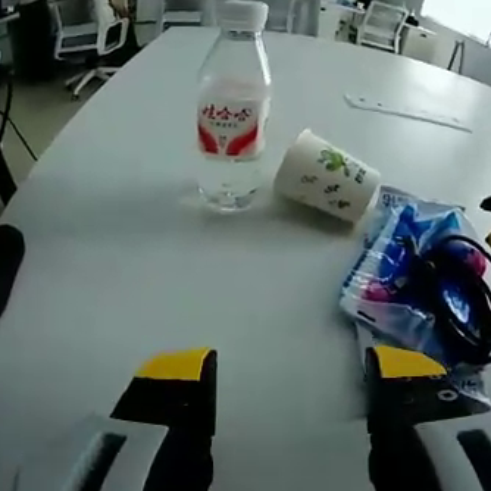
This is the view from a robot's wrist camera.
Can u tell how long the paper cup @ (319,177) is
No need to be exact. Spell it out. -> Eight centimetres.
What's farther from the viewpoint: the paper cup @ (319,177) or the bottle @ (234,71)? -> The paper cup.
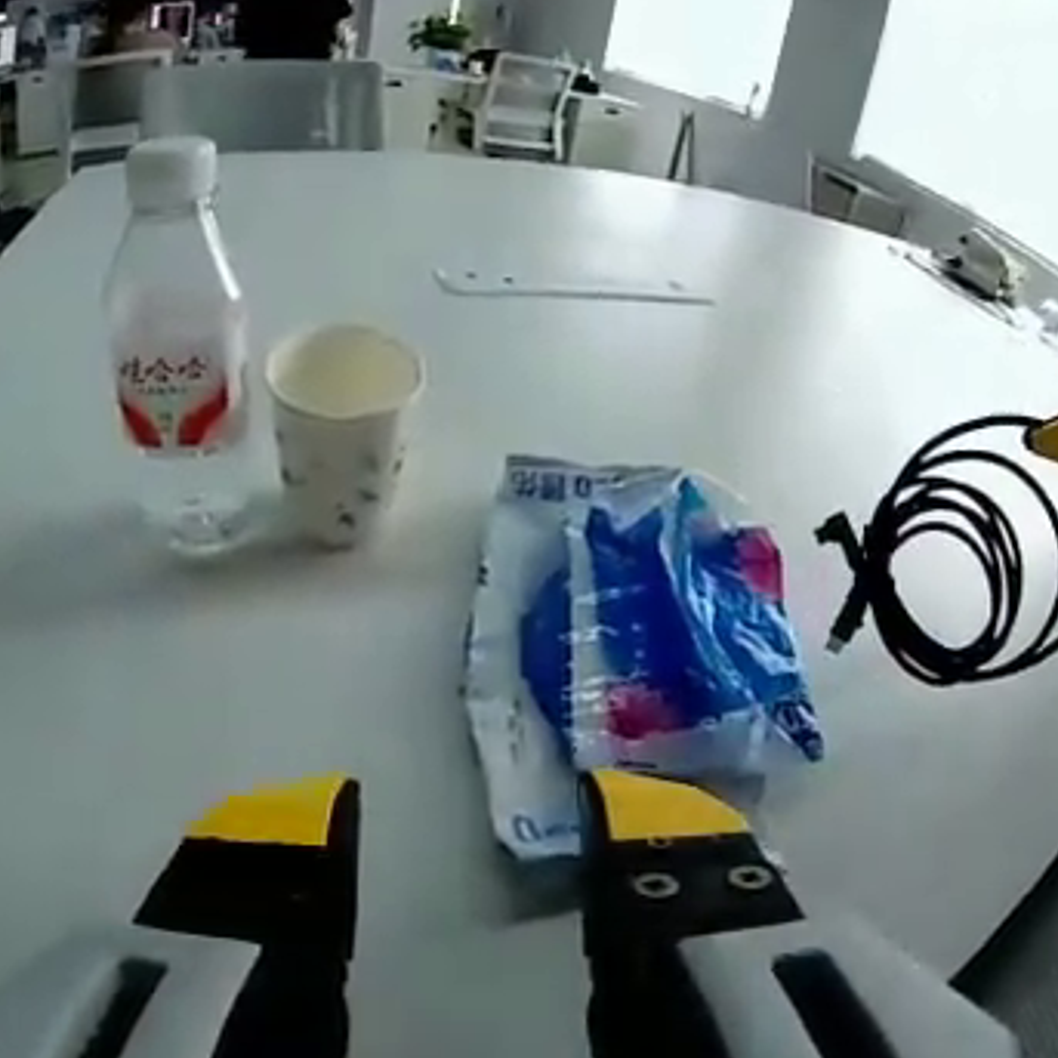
Can u tell how long the cup @ (343,384) is
No need to be exact. Spell it out. -> Ten centimetres.
What's farther from the viewpoint: the bottle @ (174,285) or the cup @ (343,384)? -> The cup.
